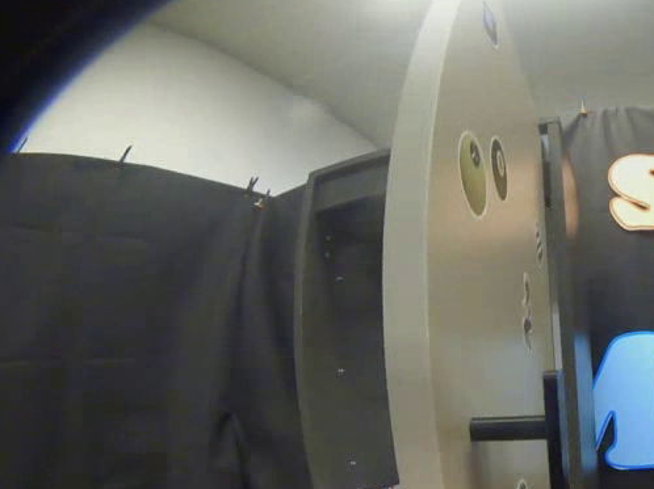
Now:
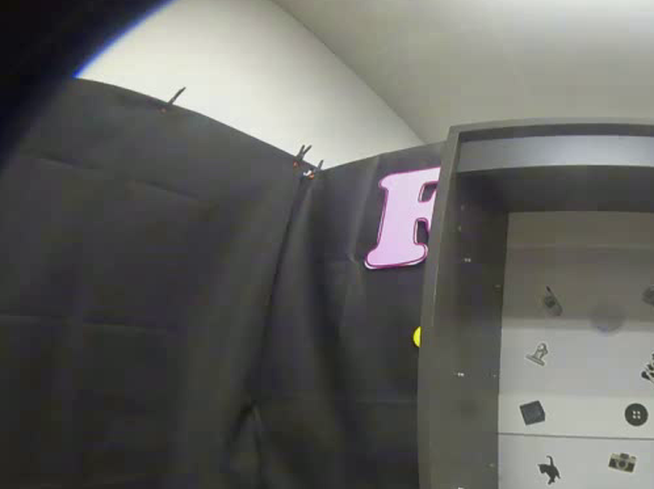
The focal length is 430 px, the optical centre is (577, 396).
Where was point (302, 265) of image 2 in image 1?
[260, 280]
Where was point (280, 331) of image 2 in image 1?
[247, 341]
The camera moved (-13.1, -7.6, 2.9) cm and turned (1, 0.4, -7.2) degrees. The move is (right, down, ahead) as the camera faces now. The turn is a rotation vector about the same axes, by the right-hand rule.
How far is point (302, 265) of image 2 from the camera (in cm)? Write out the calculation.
In image 1: (260, 280)
Lens distortion: too large to triangulate
Depth ~ 86.6 cm
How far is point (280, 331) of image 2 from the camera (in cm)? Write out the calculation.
In image 1: (247, 341)
Lens distortion: too large to triangulate
Depth ~ 85.5 cm
